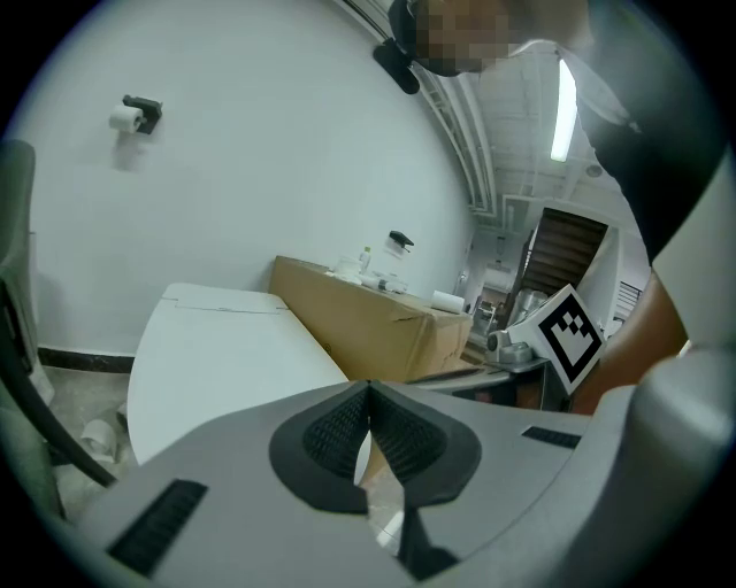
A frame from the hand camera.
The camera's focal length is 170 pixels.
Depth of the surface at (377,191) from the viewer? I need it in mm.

1149 mm

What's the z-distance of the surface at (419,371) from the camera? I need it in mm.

323 mm

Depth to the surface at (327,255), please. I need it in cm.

103.0 cm

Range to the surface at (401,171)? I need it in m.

1.260 m

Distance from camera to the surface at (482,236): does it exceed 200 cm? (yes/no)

Yes

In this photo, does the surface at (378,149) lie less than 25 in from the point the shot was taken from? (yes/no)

No

